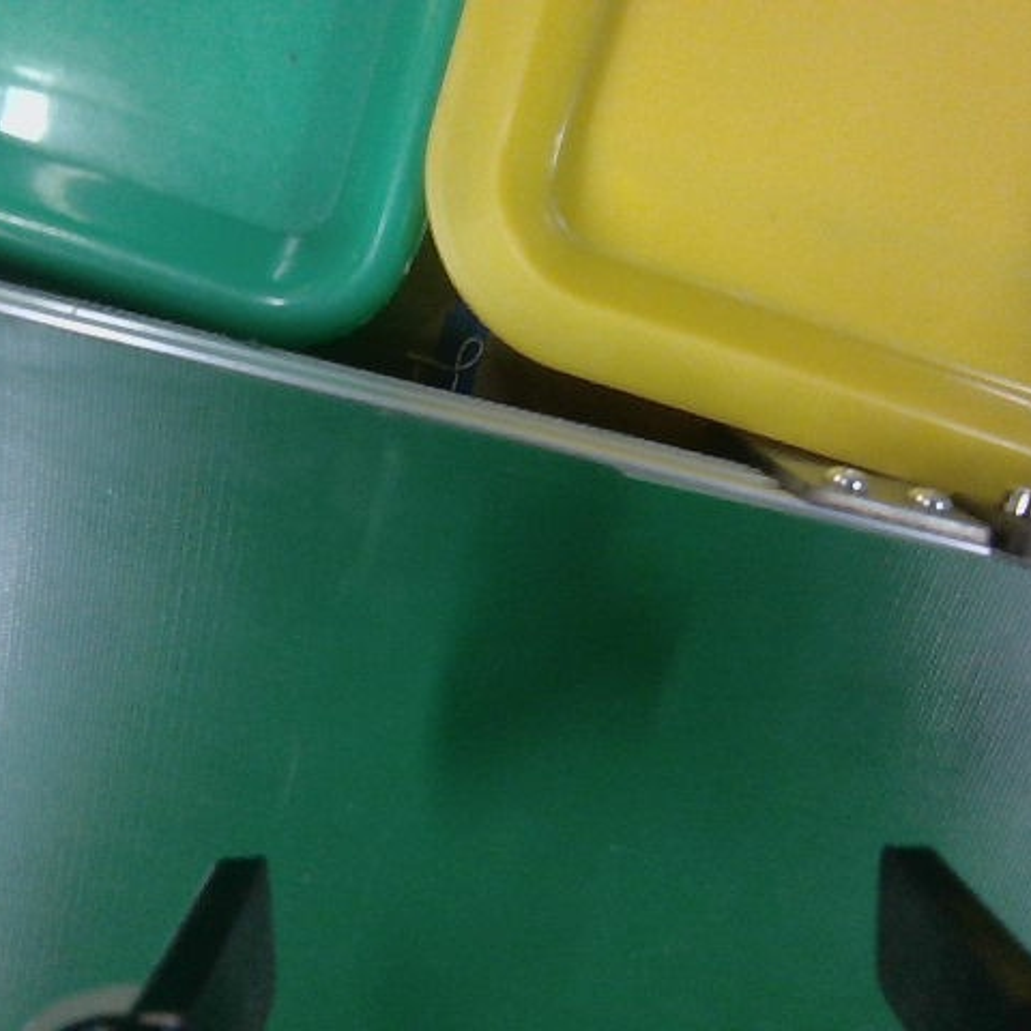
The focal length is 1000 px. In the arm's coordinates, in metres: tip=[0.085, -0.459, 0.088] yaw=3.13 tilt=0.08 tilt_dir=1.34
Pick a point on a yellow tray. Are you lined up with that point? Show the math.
Yellow tray: at (860, 230)
Where the gripper would land: (561, 810)
Offset right in the picture ≈ 0.069 m
Offset up in the picture ≈ 0.105 m
Picture right, in the arm's axes = (cos(yaw), sin(yaw)) = (cos(3.13), sin(3.13)) = (-1.000, 0.012)
Picture up, in the arm's axes = (-sin(yaw), cos(yaw)) = (-0.012, -1.000)
Move = offset right × picture right + offset up × picture up = 0.069 × (-1.000, 0.012) + 0.105 × (-0.012, -1.000) = (-0.070, -0.104) m
Goal = tip + move = (0.085, -0.459) + (-0.070, -0.104) = (0.015, -0.563) m
Length of the move = √((-0.070)² + (-0.104)²) = 0.125 m
Lined up (within 0.02 m)? 0.125 ≥ 0.02, so no
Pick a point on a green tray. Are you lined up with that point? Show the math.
Green tray: at (196, 162)
Where the gripper would land: (561, 810)
Offset right in the picture ≈ -0.075 m
Offset up in the picture ≈ 0.122 m
Picture right, in the arm's axes = (cos(yaw), sin(yaw)) = (cos(3.13), sin(3.13)) = (-1.000, 0.012)
Picture up, in the arm's axes = (-sin(yaw), cos(yaw)) = (-0.012, -1.000)
Move = offset right × picture right + offset up × picture up = -0.075 × (-1.000, 0.012) + 0.122 × (-0.012, -1.000) = (0.074, -0.123) m
Goal = tip + move = (0.085, -0.459) + (0.074, -0.123) = (0.159, -0.582) m
Length of the move = √(0.074² + (-0.123)²) = 0.144 m
Lined up (within 0.02 m)? 0.144 ≥ 0.02, so no
